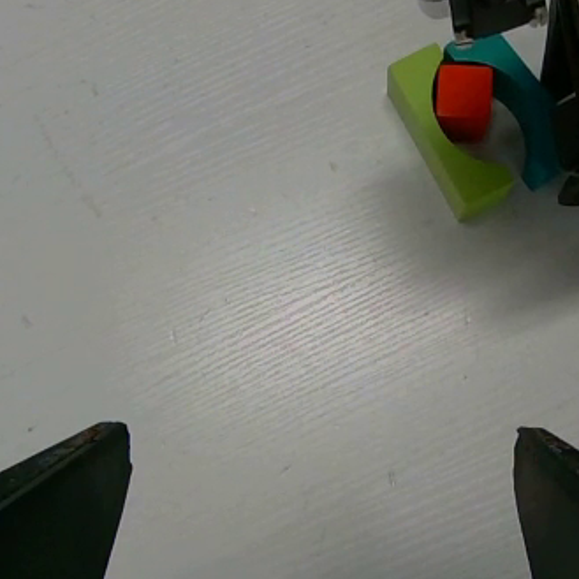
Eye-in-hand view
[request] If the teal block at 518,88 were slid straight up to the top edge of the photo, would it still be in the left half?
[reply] No.
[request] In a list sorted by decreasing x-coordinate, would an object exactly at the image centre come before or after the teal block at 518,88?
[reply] After.
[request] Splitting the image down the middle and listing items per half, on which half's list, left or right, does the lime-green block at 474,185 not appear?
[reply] Left.
